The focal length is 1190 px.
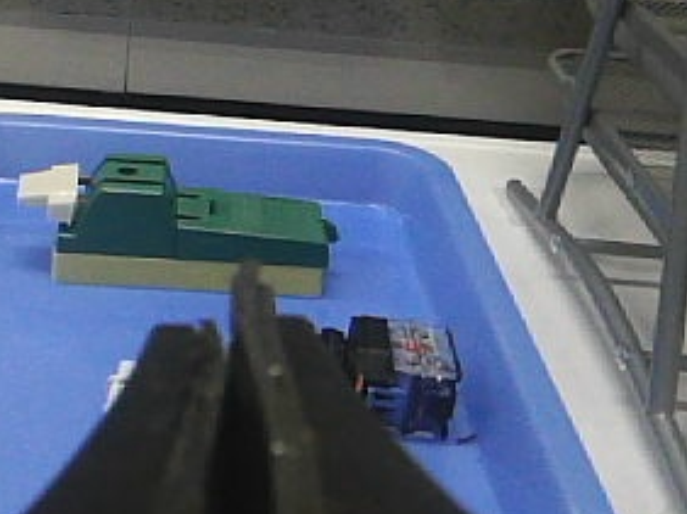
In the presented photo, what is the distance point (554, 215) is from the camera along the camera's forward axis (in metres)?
0.611

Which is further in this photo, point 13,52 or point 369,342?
point 13,52

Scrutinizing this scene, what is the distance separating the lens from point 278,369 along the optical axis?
0.106 metres

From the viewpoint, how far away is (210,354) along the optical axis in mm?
114

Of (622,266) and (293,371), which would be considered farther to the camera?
(622,266)

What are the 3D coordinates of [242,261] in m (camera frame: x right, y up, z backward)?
(-0.044, -0.002, -0.526)

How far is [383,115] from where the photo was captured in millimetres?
743

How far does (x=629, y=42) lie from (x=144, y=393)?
1.627 ft

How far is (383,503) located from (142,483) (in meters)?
0.018

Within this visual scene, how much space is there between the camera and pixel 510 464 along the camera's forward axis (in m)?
0.435

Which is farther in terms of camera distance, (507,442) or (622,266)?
(622,266)

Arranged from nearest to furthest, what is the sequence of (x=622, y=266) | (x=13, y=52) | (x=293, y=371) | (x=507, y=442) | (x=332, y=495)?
(x=332, y=495) < (x=293, y=371) < (x=507, y=442) < (x=622, y=266) < (x=13, y=52)

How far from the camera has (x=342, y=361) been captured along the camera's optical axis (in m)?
0.442

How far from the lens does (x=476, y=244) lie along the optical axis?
54.6 centimetres

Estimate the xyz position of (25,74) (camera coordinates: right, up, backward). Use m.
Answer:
(-0.193, 0.110, -0.708)

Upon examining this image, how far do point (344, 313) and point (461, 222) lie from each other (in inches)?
2.99

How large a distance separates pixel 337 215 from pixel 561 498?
9.70 inches

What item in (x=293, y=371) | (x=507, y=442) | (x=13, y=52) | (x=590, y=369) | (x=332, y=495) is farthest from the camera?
(x=13, y=52)

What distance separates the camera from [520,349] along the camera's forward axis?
0.470m

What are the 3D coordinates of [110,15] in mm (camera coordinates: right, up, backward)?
(-138, 142, -690)

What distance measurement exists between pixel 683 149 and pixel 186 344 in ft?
1.183

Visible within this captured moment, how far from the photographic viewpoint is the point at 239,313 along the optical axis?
4.76 inches

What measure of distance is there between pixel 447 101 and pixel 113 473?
666 millimetres
